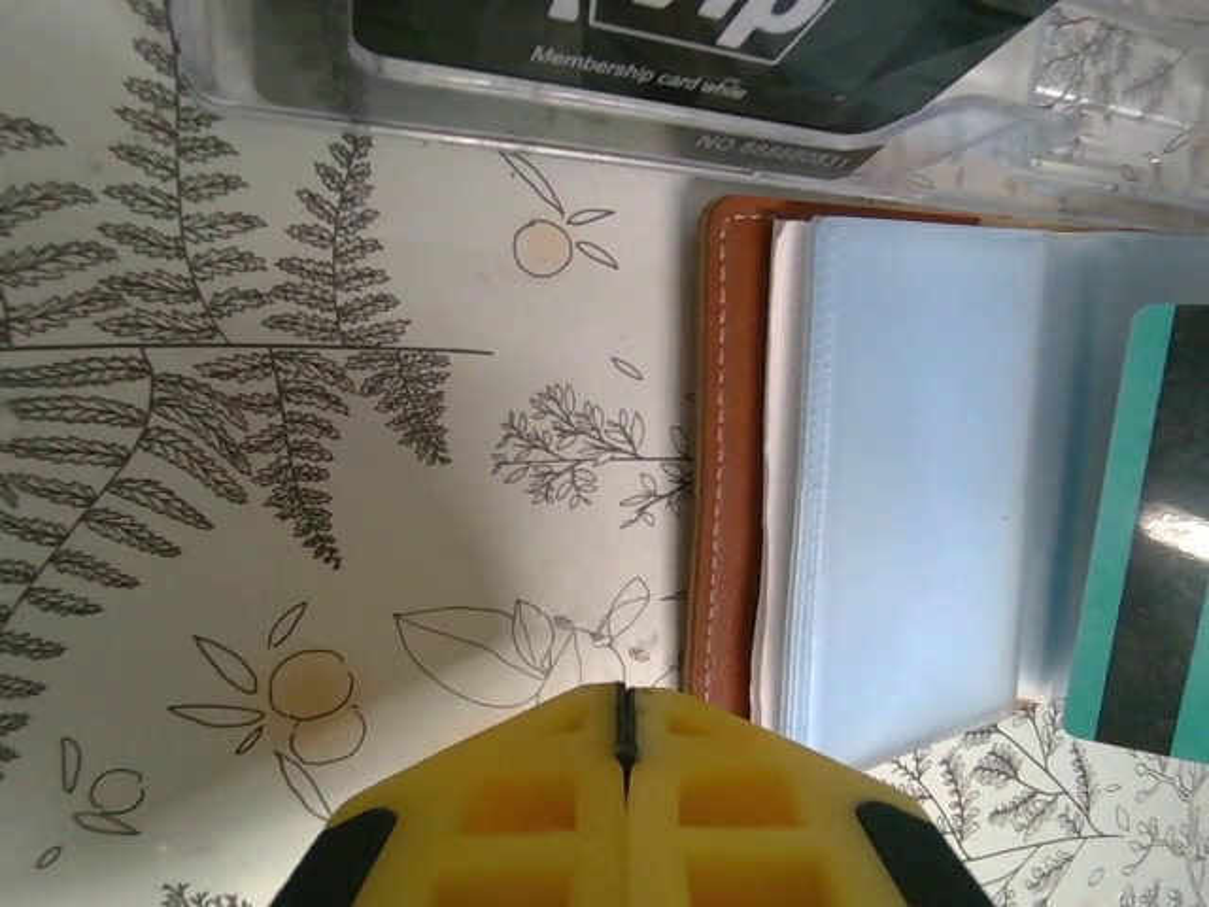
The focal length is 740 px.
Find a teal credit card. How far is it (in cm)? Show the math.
Location: (1140, 675)
Opposite edges: (1137, 316), (1137, 749)
Apparent span = 749 - 316 = 433 px
True span ~ 8.3 cm
Distance from the camera = focal length * true span / apparent span = 740 * 8.3 / 433 = 14.2 cm
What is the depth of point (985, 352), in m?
0.127
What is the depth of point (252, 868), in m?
0.098
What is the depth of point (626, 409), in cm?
11.1
